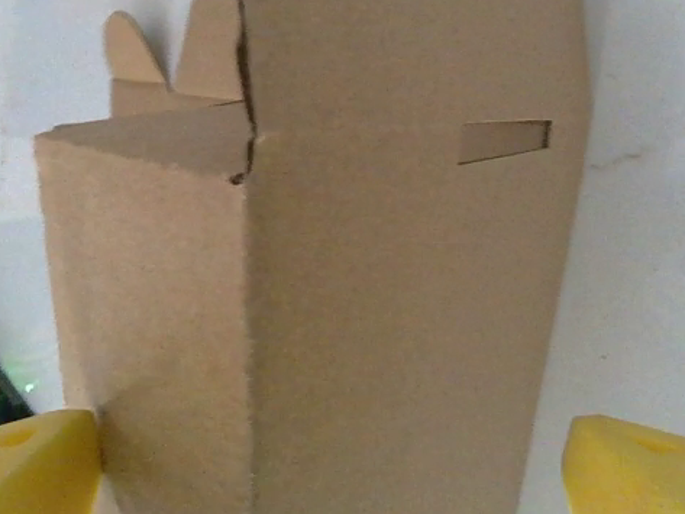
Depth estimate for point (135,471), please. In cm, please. roughly 8.7 cm
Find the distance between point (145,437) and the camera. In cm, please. roughly 8.3 cm
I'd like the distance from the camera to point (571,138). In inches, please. roughly 6.7 in
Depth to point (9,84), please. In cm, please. roughly 40.3 cm
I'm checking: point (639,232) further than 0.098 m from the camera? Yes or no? yes
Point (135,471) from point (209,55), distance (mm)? roughly 225 mm
